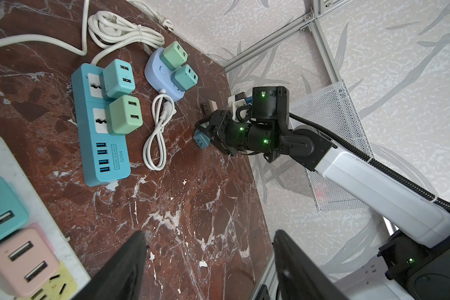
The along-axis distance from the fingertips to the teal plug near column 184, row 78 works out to 13.9in.
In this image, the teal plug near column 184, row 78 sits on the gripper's left.
